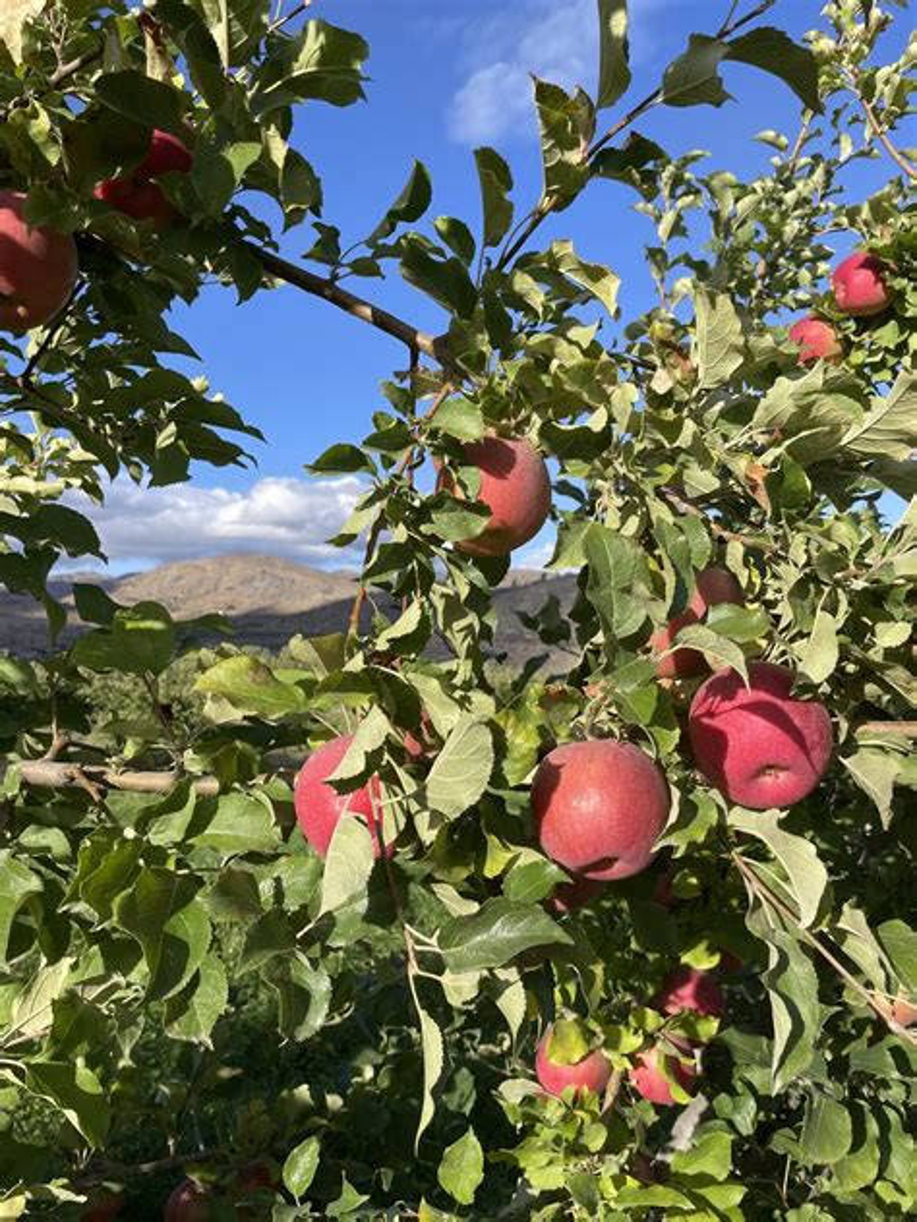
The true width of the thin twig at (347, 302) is 1.2 cm.
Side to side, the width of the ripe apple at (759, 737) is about 8.1 cm.
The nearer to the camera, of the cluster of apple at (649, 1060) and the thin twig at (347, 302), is the thin twig.
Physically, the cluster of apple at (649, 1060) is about 15.8 cm in length.
